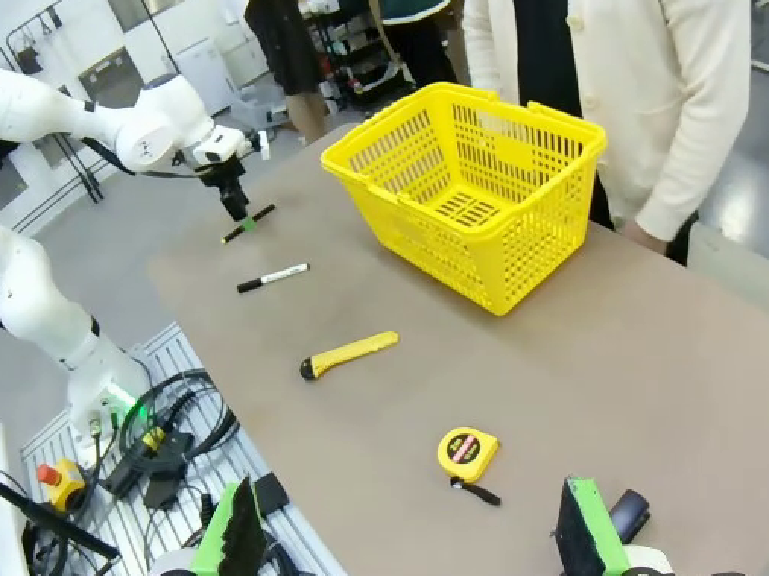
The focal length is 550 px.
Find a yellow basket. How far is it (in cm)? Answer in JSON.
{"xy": [465, 186], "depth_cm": 93.7}
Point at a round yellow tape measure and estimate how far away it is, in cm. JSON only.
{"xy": [465, 453], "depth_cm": 60.3}
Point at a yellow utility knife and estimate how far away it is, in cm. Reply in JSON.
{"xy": [348, 356], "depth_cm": 76.4}
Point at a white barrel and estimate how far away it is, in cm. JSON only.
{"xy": [271, 280], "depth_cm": 93.8}
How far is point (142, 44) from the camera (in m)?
3.61
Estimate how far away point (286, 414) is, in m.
0.74
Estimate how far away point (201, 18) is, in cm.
375.2
